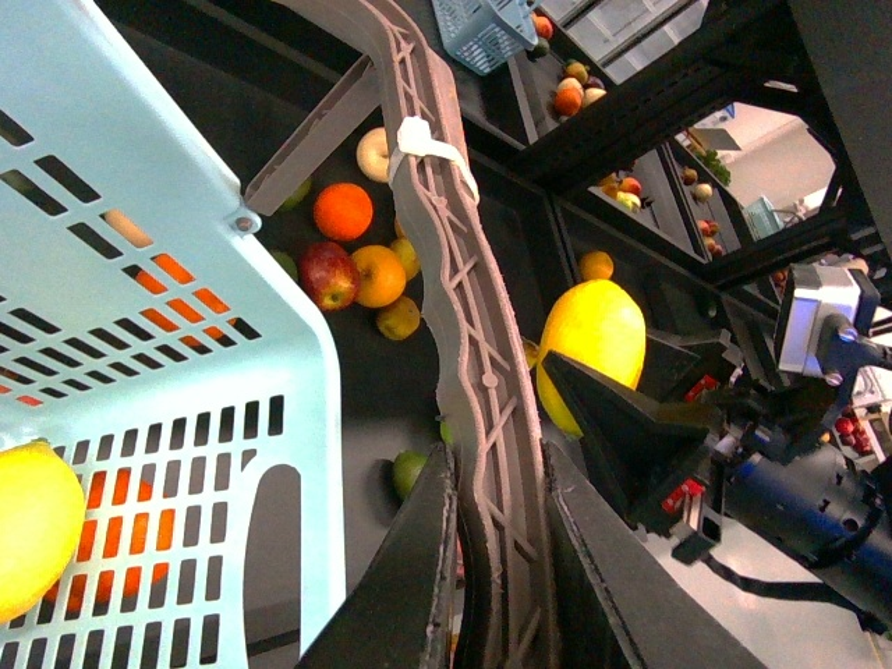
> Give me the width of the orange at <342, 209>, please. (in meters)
0.077 m.
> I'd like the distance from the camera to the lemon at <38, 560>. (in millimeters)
263 mm.
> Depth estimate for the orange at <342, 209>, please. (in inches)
28.4 in.
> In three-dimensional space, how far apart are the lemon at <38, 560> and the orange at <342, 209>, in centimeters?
53.8 cm.
